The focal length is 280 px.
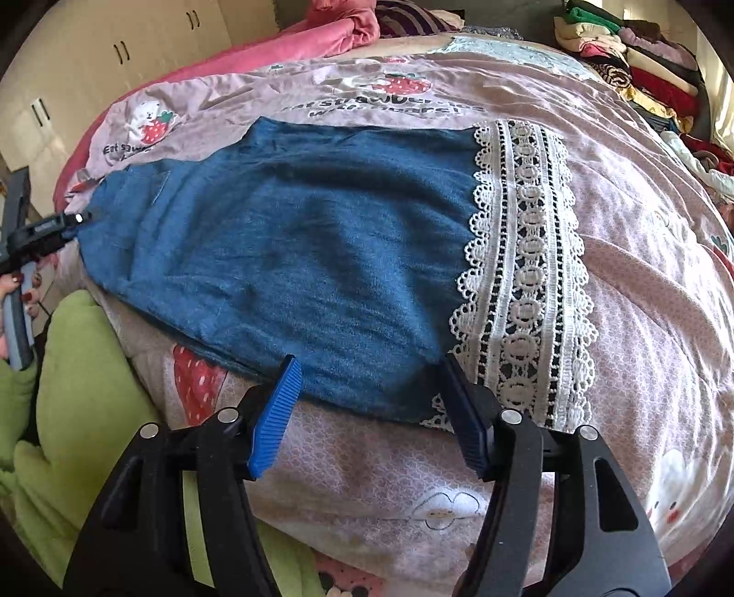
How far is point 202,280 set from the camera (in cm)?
16.5

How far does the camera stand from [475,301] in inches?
4.95

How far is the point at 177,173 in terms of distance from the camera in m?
0.259

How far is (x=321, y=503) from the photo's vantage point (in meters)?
0.100

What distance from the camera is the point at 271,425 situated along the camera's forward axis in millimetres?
78

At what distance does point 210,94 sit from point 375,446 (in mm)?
748

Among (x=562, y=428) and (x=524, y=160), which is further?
(x=524, y=160)

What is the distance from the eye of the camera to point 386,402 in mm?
113

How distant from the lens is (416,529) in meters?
0.087

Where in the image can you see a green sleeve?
(69,391)

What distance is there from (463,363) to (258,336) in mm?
101

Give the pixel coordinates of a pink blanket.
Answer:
(320,32)

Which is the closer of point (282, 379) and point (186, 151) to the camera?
point (282, 379)

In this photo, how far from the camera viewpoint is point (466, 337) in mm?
119

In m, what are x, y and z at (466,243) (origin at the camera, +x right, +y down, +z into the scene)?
(0.053, -0.027, 0.143)

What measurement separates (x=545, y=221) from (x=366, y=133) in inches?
5.76

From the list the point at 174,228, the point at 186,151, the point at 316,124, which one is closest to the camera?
the point at 174,228

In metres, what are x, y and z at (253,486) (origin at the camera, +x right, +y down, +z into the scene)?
(-0.059, 0.101, 0.113)

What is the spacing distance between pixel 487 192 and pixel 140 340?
0.271 metres

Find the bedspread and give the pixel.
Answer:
[619,183]
